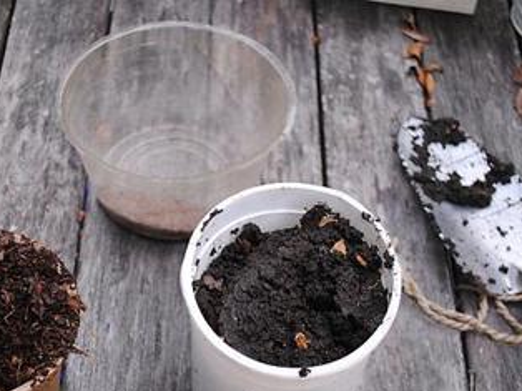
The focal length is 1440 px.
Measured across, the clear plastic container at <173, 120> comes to 11.0 centimetres.
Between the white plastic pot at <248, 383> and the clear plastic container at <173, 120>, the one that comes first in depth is the white plastic pot.
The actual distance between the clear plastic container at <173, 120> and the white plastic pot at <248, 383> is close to 20.4 centimetres.
